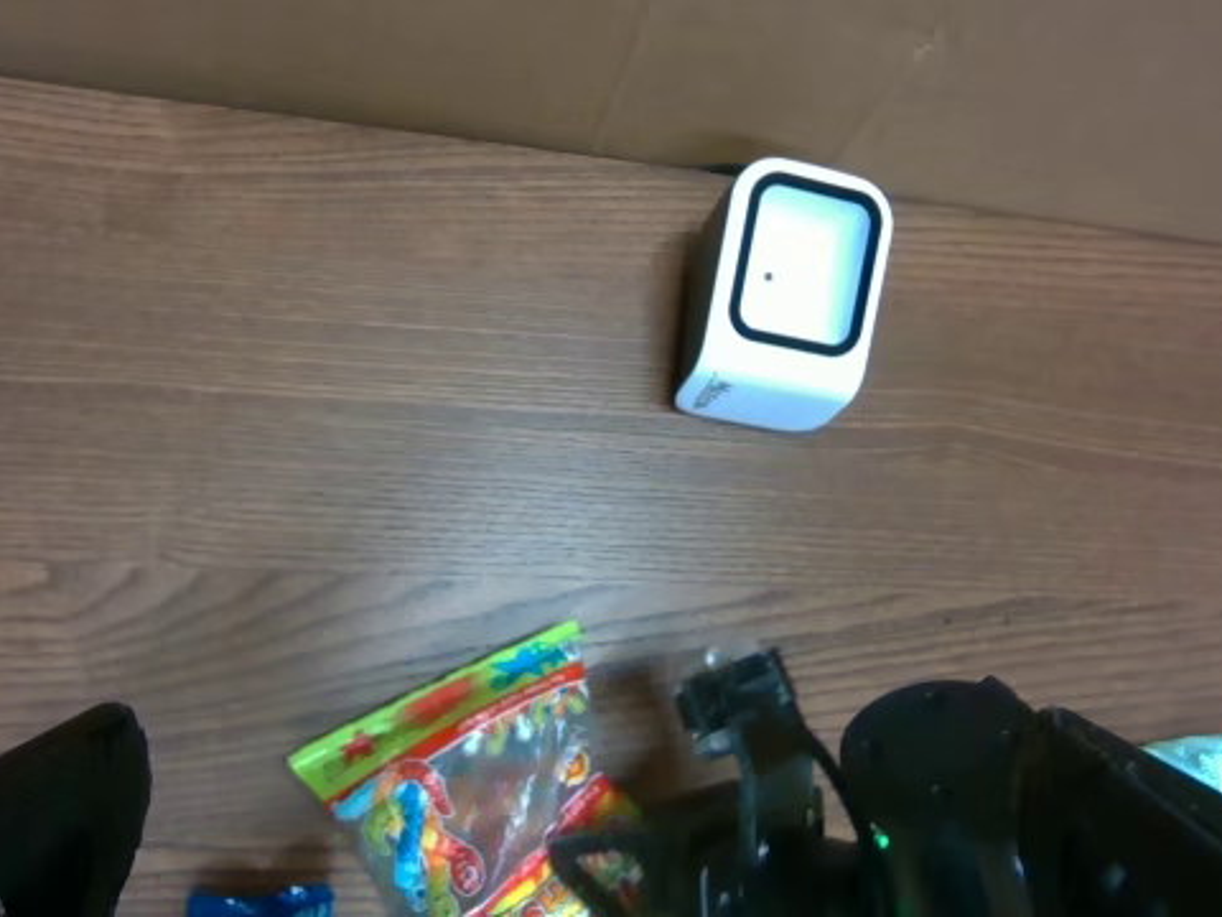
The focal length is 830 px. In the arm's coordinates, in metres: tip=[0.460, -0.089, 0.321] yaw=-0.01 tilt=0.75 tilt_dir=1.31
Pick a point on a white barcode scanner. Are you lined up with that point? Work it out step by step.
White barcode scanner: at (798, 230)
Where the gripper would land if lowered straight down: (409, 702)
Error right in the image ≈ 0.174 m
Error up in the image ≈ 0.231 m
Image right, in the arm's axes = (cos(yaw), sin(yaw)) = (cos(-0.01), sin(-0.01)) = (1.000, -0.010)
Image up, in the arm's axes = (-sin(yaw), cos(yaw)) = (0.010, 1.000)
Move = error right × image right + error up × image up = 0.174 × (1.000, -0.010) + 0.231 × (0.010, 1.000) = (0.176, 0.229) m
Goal = tip + move = (0.460, -0.089) + (0.176, 0.229) = (0.636, 0.140) m
Distance to move = √(0.176² + 0.229²) = 0.289 m
Lined up (within 0.02 m)? 0.289 ≥ 0.02, so no
